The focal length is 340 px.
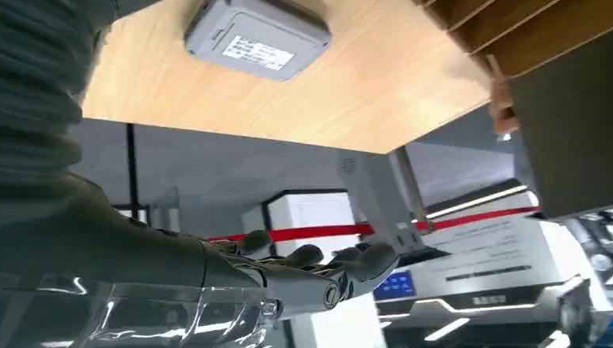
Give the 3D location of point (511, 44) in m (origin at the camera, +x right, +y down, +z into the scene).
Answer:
(0.135, -0.085, 0.220)

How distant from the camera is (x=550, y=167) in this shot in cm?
26.9

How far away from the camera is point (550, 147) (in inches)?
10.78

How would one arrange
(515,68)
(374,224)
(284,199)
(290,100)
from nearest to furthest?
(515,68)
(290,100)
(374,224)
(284,199)

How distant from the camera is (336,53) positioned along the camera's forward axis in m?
0.390

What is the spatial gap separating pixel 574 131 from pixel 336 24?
0.759 ft

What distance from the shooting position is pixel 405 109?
0.596 meters

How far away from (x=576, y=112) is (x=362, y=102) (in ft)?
0.977

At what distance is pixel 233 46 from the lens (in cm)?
30.1

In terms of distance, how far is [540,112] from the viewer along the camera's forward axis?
28.9 centimetres

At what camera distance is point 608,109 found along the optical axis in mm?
254

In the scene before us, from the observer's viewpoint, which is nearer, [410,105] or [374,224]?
[410,105]

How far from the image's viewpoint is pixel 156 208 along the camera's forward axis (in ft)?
10.627

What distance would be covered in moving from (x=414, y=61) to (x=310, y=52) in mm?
182

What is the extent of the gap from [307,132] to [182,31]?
310 millimetres

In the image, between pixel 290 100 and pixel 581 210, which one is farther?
pixel 290 100

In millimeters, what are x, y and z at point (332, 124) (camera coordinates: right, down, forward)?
(44, -84, 580)

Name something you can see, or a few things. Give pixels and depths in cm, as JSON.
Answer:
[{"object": "sensor", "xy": [257, 33], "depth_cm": 29.3}]
